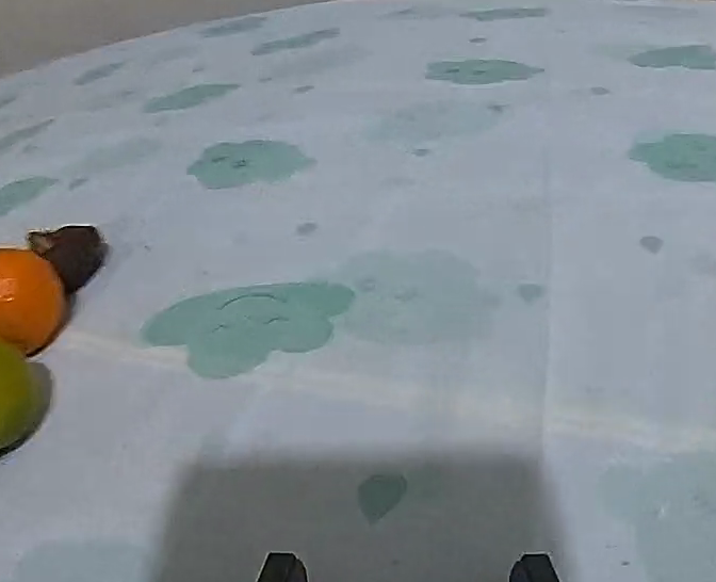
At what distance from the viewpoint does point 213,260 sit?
0.785 feet

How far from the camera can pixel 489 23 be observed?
1.414ft

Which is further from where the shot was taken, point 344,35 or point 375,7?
point 375,7

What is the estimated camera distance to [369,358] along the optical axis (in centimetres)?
18.2

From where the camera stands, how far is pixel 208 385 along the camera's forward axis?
0.186 meters

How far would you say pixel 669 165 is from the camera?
24.1 cm

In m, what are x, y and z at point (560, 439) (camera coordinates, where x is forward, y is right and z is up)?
(0.147, 0.048, -0.034)

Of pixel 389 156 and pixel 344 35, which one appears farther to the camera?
pixel 344 35

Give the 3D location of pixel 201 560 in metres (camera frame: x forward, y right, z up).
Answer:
(0.139, -0.037, -0.061)

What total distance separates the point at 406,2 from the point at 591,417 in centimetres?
46.4

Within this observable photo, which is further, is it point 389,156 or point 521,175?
point 389,156

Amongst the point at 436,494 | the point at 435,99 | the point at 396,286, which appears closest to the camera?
the point at 436,494

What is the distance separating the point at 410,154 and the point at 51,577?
0.701ft

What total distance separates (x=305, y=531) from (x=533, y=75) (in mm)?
284

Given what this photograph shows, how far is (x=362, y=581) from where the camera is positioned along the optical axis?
0.419 ft

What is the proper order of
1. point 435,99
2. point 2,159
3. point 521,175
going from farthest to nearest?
point 2,159 → point 435,99 → point 521,175

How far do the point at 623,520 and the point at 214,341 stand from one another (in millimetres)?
131

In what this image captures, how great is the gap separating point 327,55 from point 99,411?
31.2 cm

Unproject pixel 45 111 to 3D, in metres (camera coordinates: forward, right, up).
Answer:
(0.495, -0.261, 0.159)

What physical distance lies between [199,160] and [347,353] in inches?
6.94

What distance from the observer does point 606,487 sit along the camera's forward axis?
134 mm

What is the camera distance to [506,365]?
6.69 inches

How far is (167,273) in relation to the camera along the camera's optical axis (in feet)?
0.786
